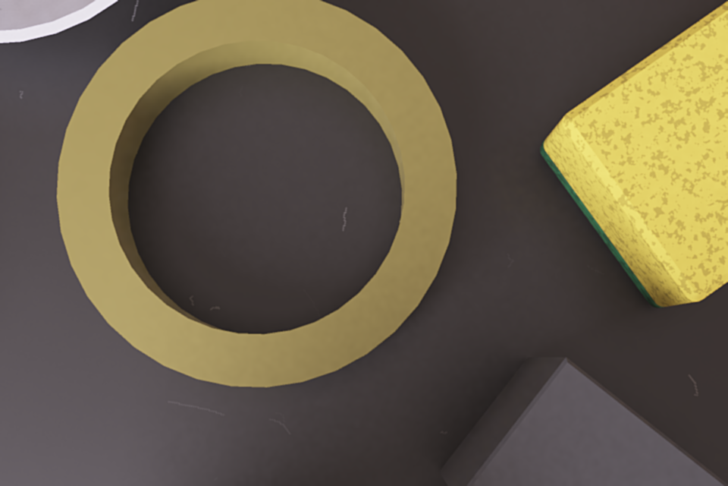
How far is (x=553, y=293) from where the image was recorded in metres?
0.32

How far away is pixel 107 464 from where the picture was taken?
319mm

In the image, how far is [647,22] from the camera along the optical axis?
33.1 centimetres

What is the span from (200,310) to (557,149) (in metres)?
0.11

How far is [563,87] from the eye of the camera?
32.9cm

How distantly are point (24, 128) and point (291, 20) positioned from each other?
0.08 metres

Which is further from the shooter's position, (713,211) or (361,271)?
(361,271)

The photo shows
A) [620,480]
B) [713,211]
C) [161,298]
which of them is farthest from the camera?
[161,298]

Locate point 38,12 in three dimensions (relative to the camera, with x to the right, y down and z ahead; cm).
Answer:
(-8.7, -6.2, 31.6)

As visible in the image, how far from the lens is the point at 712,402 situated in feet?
1.05

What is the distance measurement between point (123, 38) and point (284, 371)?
10.7 centimetres

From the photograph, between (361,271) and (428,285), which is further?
(361,271)

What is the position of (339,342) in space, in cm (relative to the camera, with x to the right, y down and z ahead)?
(-0.6, 2.5, 29.8)

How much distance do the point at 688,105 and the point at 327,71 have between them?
0.10m

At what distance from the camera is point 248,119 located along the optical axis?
32.8 cm

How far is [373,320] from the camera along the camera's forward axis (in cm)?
29.9

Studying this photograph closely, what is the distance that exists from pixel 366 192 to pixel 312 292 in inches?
1.24

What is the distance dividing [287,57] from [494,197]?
0.225 ft

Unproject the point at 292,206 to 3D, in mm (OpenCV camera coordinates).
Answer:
(-20, -10, 326)

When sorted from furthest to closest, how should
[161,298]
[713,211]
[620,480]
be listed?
[161,298] > [713,211] > [620,480]

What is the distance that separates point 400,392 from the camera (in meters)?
0.32

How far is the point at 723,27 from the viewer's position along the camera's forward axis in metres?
0.29
